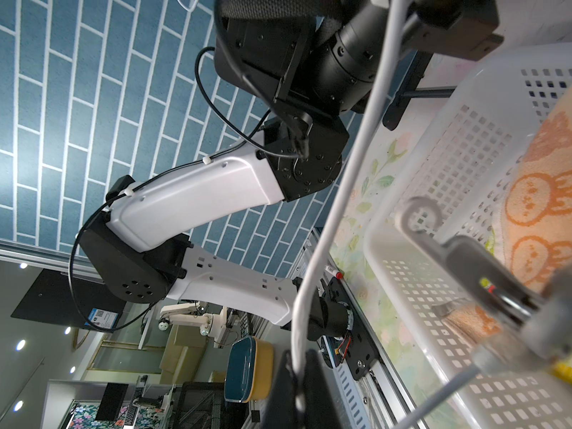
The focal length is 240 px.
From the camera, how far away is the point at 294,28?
0.17 meters

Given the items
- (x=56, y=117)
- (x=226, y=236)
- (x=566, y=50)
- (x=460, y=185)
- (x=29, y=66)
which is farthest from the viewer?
(x=226, y=236)

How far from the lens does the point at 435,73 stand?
18.01 inches

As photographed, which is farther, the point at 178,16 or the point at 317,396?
the point at 178,16

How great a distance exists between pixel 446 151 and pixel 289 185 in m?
0.21

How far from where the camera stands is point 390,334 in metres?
0.39

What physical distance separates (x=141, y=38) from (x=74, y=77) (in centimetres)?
14.4

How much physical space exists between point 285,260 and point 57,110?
642mm

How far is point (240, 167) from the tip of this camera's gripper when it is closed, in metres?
0.18

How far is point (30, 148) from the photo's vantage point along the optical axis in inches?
20.27

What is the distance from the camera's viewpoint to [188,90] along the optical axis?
0.53 meters

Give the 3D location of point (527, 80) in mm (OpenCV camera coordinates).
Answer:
(242, -126, 235)

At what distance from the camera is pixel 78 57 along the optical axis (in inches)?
18.54

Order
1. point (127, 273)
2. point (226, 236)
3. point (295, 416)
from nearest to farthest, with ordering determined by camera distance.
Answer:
point (295, 416)
point (127, 273)
point (226, 236)

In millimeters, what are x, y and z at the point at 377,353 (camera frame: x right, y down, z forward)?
(156, 220, 397)

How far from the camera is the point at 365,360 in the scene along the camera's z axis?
405mm

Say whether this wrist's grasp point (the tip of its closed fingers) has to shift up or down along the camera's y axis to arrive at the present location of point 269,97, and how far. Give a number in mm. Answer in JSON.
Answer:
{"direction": "up", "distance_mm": 138}

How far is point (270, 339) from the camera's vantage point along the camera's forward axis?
778mm

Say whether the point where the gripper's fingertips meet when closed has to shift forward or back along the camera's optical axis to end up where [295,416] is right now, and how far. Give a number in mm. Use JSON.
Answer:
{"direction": "back", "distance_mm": 30}

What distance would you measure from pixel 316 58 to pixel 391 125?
1.329ft

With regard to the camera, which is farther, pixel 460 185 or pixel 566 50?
pixel 460 185

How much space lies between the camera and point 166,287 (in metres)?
0.31

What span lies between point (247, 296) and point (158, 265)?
133mm

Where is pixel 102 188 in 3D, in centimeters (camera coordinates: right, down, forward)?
(-42.3, -5.6, 57.6)

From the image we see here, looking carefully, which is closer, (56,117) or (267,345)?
(56,117)

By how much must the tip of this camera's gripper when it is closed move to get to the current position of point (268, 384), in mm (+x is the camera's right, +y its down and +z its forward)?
(-51, 384, 558)

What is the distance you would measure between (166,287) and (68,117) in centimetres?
43.8
